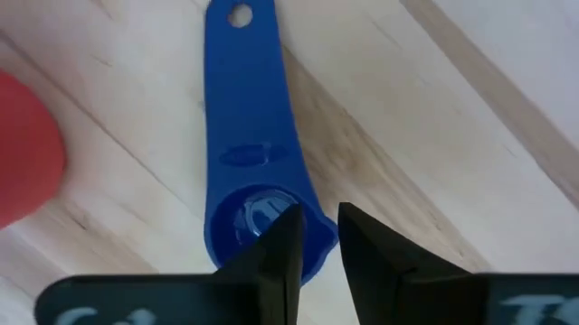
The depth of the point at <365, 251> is 3.0 inches.
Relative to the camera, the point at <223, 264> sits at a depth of 5.1 inches.
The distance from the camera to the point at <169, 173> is 5.7 inches.
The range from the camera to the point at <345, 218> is 3.6 inches.
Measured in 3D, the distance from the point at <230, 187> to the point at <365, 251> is 2.5 inches.
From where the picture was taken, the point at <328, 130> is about 5.2 inches away.
